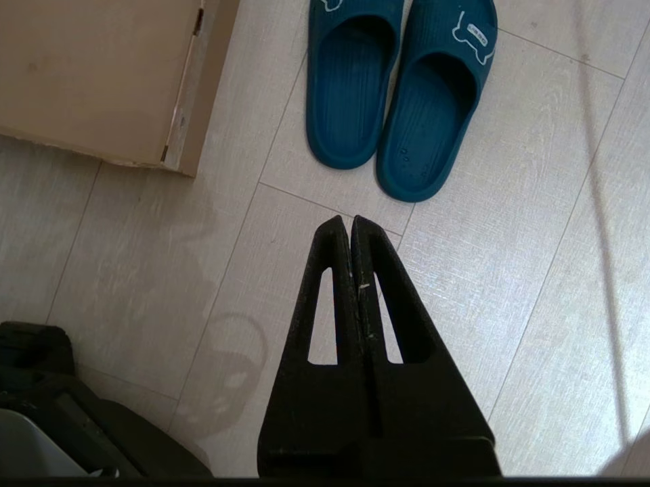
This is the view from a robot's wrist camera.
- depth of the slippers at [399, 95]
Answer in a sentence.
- The distance from the camera to the slippers at [399, 95] is 0.584 metres.
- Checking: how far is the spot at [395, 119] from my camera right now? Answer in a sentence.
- The spot at [395, 119] appears at a camera distance of 0.593 metres.
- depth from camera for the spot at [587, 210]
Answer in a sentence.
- In this image, the depth of the spot at [587, 210] is roughly 0.638 metres.
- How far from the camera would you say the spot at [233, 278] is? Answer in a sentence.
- The distance from the camera to the spot at [233, 278] is 0.604 metres.
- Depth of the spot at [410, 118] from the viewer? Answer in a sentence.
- The depth at the spot at [410, 118] is 0.594 metres.
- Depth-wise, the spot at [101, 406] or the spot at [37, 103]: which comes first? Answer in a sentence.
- The spot at [101, 406] and the spot at [37, 103] differ in depth, and the closer of them is the spot at [101, 406].
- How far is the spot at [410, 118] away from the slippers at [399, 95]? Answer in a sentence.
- Going straight from the spot at [410, 118] to the slippers at [399, 95] covers 0.034 metres.
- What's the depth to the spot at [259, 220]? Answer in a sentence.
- Along the camera's viewing axis, the spot at [259, 220] is 0.604 metres out.
